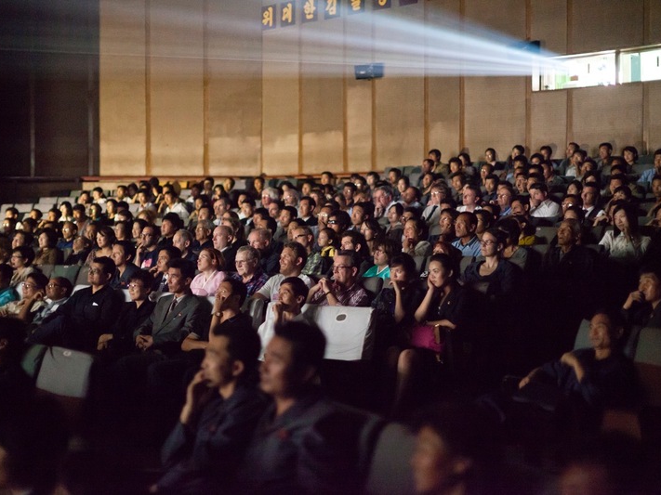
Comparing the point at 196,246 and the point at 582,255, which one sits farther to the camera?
the point at 196,246

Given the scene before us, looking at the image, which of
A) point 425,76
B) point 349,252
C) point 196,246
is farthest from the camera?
point 425,76

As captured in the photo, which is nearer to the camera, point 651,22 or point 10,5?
point 651,22

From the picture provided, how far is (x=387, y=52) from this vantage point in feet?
30.2

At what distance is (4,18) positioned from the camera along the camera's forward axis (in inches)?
389

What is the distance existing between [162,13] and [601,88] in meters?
5.65

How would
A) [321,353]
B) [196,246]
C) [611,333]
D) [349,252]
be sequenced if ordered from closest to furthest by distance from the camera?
[321,353]
[611,333]
[349,252]
[196,246]

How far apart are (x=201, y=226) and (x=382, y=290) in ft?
6.22

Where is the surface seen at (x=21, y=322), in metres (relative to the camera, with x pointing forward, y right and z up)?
(2.69, -1.07, -0.26)

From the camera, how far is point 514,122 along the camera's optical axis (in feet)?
27.7

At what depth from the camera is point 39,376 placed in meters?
2.58

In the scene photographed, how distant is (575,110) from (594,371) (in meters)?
6.26

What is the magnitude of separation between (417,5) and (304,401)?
26.0 ft

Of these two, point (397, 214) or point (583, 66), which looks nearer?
point (397, 214)

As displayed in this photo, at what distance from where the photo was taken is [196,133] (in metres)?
10.3

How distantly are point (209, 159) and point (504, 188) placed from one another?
5727mm

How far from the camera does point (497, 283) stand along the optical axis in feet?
11.5

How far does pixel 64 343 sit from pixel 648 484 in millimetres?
2602

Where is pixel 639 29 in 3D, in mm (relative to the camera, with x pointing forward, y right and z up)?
(7575, 2997, 2121)

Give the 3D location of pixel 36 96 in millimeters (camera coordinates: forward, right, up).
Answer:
(10223, -3858, 1990)

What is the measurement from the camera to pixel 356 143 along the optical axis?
949 centimetres

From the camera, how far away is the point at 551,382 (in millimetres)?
2524

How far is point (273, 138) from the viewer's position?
396 inches
